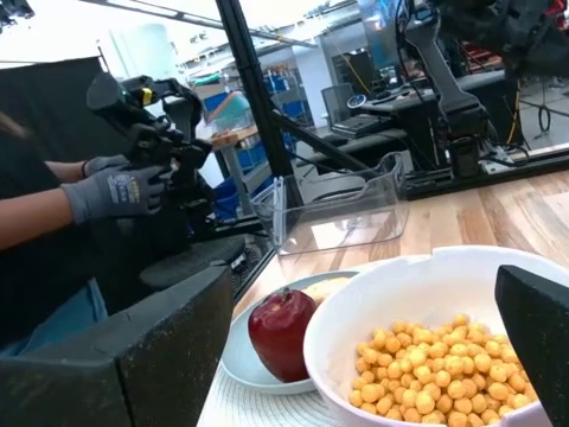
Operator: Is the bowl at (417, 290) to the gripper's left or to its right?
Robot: right
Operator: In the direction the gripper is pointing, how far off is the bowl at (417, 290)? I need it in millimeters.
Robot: 203
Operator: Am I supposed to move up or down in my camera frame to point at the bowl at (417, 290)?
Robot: down
